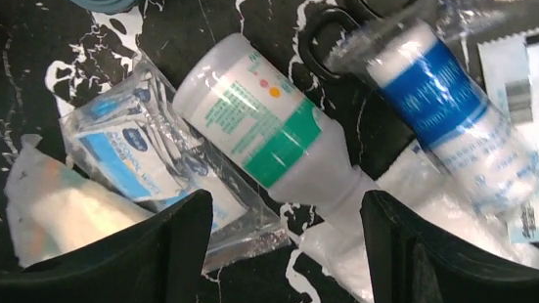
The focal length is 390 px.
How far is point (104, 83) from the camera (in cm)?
20.5
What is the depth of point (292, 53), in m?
0.183
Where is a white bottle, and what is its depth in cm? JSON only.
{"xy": [234, 96], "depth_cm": 15.1}
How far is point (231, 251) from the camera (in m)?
0.224
